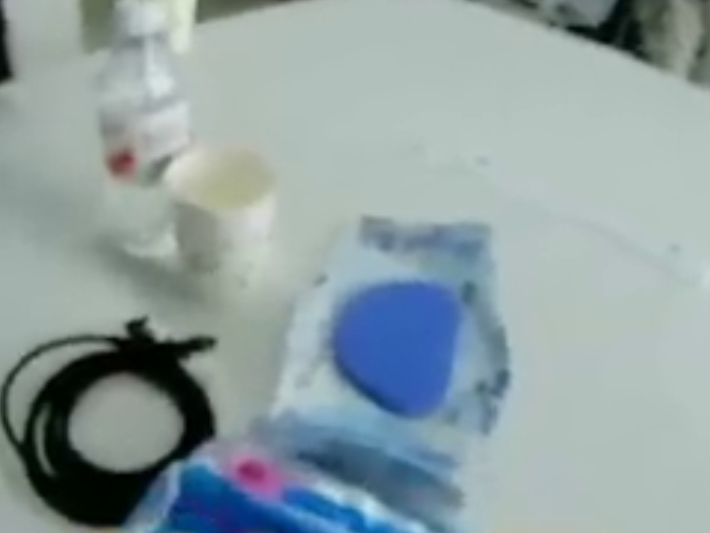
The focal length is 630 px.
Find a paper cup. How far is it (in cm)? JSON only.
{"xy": [223, 188], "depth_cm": 36.5}
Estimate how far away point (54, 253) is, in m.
0.42
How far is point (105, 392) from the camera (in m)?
0.33
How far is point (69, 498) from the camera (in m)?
0.27
